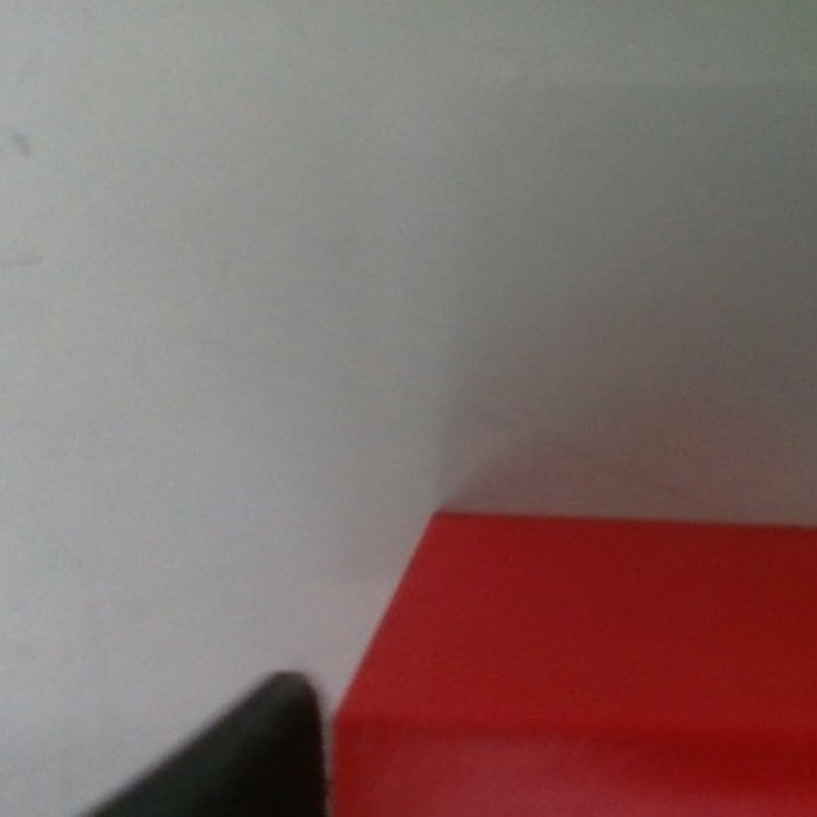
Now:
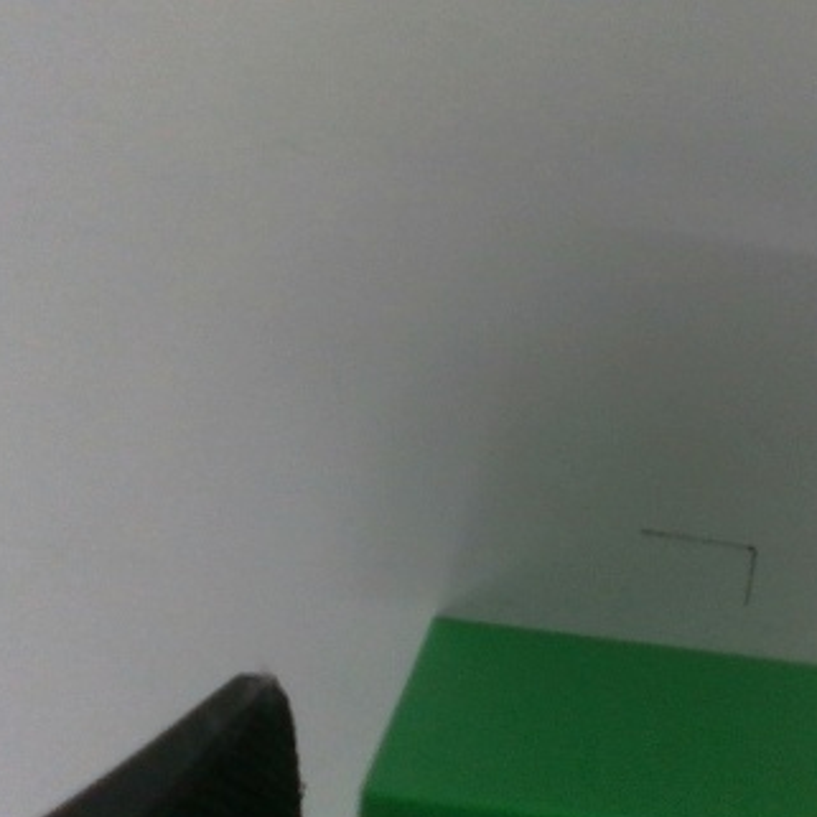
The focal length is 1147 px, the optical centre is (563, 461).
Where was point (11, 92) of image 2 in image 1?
out of view
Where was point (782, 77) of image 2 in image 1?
out of view
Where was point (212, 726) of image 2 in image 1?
on the gripper
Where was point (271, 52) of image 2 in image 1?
out of view
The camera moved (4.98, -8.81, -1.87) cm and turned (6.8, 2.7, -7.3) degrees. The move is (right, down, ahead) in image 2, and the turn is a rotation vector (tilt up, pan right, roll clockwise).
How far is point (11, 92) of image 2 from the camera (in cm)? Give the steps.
Match in image 1: out of view, so can't triangulate
Depth ≈ 13.5 cm
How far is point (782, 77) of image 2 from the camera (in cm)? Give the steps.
Match in image 1: out of view, so can't triangulate
Depth ≈ 13.7 cm
